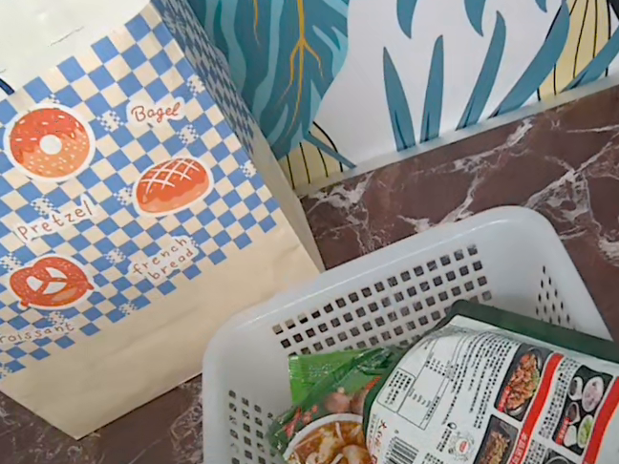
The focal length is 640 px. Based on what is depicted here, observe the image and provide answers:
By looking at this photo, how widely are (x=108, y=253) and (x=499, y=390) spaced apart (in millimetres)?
300

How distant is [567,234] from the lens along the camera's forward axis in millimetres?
546

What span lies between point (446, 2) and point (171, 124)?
305 mm

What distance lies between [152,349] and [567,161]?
411 mm

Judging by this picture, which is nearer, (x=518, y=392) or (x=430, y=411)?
(x=518, y=392)

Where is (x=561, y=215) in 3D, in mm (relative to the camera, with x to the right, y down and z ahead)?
(227, -13, 562)

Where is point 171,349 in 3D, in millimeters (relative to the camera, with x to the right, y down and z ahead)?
(-118, 100, 579)

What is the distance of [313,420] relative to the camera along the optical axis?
45.7 centimetres

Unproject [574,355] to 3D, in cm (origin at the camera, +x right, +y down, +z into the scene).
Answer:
(15.4, 6.6, 35.0)

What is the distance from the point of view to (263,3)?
0.631 m

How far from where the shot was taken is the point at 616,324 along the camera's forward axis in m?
0.475

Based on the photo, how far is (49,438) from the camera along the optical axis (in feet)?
2.112

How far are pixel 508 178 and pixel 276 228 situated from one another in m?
0.234

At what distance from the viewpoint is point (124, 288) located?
1.727 feet

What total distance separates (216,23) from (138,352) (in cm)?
28.8

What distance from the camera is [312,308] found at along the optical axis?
48.7 cm

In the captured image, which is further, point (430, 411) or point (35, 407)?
point (35, 407)

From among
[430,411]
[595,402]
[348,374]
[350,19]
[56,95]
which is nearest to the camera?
[595,402]

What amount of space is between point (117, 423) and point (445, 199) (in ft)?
1.223

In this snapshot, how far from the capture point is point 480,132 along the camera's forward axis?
0.683 metres

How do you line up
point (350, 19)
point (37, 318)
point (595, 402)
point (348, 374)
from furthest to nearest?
point (350, 19) → point (37, 318) → point (348, 374) → point (595, 402)

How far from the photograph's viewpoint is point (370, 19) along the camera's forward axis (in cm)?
64.1

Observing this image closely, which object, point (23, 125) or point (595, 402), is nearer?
point (595, 402)
